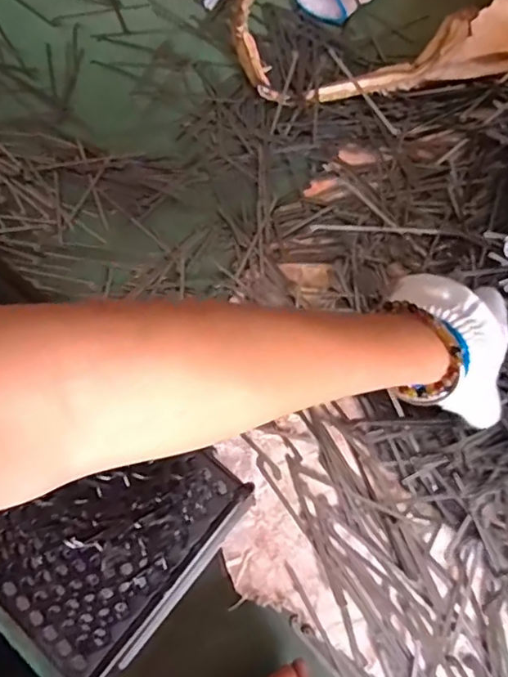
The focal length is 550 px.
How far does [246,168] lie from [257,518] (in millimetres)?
319

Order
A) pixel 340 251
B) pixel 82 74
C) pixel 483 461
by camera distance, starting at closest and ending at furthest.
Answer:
pixel 483 461, pixel 340 251, pixel 82 74

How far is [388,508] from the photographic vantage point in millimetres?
428

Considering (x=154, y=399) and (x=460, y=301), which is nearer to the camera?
(x=154, y=399)

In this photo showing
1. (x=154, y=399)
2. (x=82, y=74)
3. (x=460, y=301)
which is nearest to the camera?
(x=154, y=399)

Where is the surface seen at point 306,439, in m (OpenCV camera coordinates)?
(0.041, 0.079, 0.449)

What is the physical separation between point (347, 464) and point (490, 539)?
0.12 meters

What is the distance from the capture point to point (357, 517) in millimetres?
432

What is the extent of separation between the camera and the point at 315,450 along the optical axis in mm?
447

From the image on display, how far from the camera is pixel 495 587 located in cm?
42.2

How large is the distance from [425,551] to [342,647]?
0.297 ft

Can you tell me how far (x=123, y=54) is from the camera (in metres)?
0.57

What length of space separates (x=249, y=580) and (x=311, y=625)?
5.2 cm

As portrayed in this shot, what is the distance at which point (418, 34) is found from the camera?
59.6cm

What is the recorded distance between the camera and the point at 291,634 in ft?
1.34

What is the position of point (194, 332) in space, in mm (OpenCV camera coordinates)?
(-24, -3, 222)

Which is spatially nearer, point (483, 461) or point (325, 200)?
point (483, 461)

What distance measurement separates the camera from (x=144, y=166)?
1.726ft

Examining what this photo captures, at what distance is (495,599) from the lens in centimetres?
41.5

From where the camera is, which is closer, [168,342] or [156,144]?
[168,342]

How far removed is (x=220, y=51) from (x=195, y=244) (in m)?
0.24

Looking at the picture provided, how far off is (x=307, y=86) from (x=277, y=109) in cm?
4.0

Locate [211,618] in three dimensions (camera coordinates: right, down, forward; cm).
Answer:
(-3.2, 20.0, 41.3)
